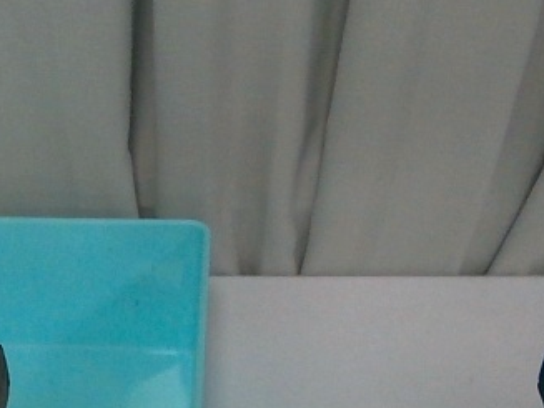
Looking at this photo, is the point at (441, 305) or the point at (501, 105) farther from where the picture was taken? -> the point at (441, 305)
How far away does the point at (178, 272) sit from the point where this was shot in centimetres? -> roughly 42.2 cm
Distance of the point at (484, 74) from camera < 20 cm? (yes/no) -> no
At what distance from the camera does the point at (350, 390) appear in centimetres? -> roughly 44.2 cm
How far off is the point at (335, 172) from whoever took this picture in centimetres? -> roughly 47.5 cm
Straight-line distance, the point at (501, 105) to the point at (360, 373) in centimetres? -> roughly 20.0 cm
